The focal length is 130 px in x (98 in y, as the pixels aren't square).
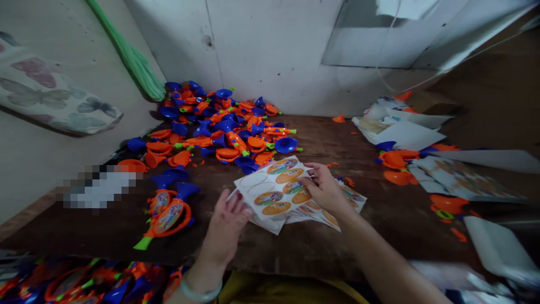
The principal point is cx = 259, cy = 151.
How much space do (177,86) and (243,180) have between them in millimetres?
697

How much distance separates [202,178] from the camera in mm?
430

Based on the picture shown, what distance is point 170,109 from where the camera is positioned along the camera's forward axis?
0.61 m

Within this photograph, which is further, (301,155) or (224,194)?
(301,155)

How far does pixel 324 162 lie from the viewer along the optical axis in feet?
1.63

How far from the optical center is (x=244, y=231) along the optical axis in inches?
12.59

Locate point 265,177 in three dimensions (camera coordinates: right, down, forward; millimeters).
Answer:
(13, 76, 293)

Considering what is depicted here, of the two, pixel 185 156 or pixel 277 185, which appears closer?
pixel 277 185

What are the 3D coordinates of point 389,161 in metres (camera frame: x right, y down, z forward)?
(0.475, 0.051, 0.488)

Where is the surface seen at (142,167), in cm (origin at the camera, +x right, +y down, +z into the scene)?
(-39.5, 7.2, 44.7)

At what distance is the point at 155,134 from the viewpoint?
21.58 inches

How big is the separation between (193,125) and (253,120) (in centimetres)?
30.0

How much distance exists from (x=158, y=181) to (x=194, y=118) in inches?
17.93

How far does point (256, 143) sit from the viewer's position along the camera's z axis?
0.45m

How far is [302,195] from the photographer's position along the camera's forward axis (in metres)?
0.29

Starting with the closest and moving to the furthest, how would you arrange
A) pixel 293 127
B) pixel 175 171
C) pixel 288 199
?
1. pixel 288 199
2. pixel 175 171
3. pixel 293 127

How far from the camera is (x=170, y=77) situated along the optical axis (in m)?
0.65

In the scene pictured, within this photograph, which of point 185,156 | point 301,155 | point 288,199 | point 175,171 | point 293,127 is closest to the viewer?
point 288,199

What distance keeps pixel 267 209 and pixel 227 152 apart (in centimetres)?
27.1

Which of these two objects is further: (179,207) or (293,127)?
(293,127)

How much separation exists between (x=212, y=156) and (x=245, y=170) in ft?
0.53

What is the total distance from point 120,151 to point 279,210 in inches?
24.26

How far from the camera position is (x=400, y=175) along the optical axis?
1.405 feet
